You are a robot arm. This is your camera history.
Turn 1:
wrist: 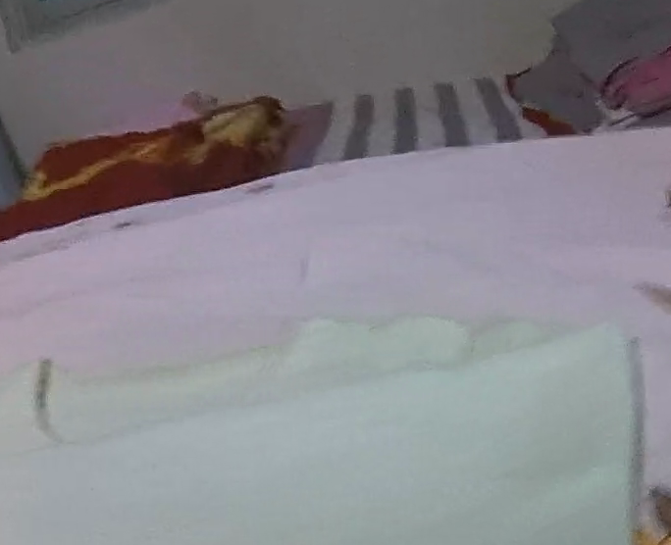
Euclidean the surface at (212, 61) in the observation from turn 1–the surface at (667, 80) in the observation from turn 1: 114 centimeters
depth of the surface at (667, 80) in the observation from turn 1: 115 centimeters
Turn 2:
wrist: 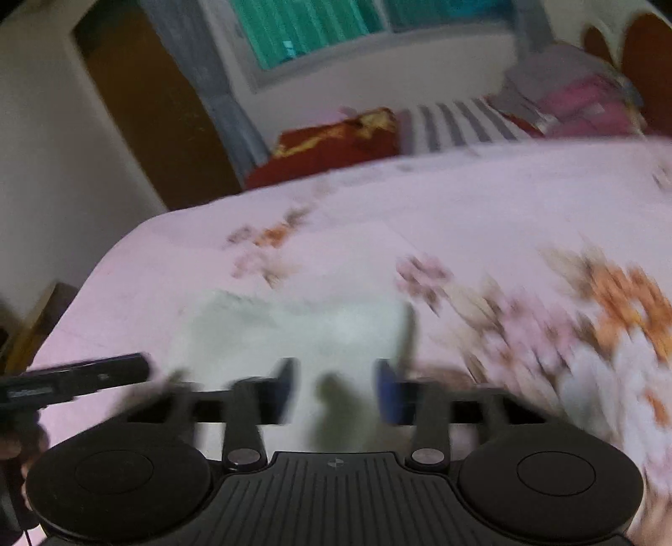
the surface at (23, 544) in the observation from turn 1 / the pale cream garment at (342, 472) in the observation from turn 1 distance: 13 centimeters
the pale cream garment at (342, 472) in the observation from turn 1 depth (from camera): 25 centimeters
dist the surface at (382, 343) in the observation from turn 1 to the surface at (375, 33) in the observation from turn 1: 163 centimeters
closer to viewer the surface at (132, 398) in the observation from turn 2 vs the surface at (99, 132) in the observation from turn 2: the surface at (132, 398) in the observation from turn 2
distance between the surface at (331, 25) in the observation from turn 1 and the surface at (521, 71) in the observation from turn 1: 48 centimeters
